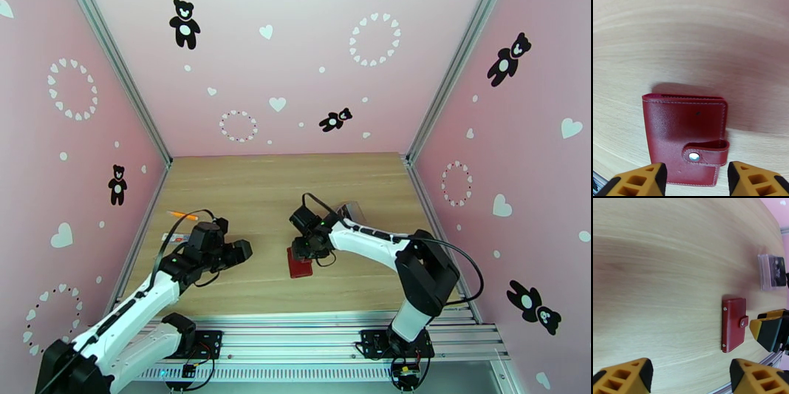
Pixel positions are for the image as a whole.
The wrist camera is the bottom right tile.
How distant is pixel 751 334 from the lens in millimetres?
329

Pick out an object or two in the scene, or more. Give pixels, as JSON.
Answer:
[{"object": "clear case", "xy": [768, 272]}]

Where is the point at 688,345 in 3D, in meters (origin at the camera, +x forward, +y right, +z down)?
(0.209, -0.005, 0.080)

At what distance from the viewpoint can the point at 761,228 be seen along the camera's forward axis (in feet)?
1.291

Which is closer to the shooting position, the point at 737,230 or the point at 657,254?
the point at 657,254

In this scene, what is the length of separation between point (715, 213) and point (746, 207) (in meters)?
0.197

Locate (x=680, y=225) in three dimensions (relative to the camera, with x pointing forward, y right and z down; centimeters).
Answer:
(19.9, -1.7, -11.5)

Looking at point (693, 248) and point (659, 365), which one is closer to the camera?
point (659, 365)

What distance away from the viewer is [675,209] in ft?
0.635

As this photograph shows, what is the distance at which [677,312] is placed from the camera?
0.651 ft

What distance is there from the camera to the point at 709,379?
9.52 inches

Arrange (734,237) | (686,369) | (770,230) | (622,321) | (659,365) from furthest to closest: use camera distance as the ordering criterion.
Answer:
1. (770,230)
2. (734,237)
3. (686,369)
4. (659,365)
5. (622,321)

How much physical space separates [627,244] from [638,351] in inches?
5.66

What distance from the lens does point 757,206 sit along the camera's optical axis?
403mm

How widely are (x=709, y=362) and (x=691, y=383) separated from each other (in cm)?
5.6

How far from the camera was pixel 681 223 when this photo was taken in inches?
7.91

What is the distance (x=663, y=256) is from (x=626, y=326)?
107mm

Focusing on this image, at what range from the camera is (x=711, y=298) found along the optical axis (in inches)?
9.39
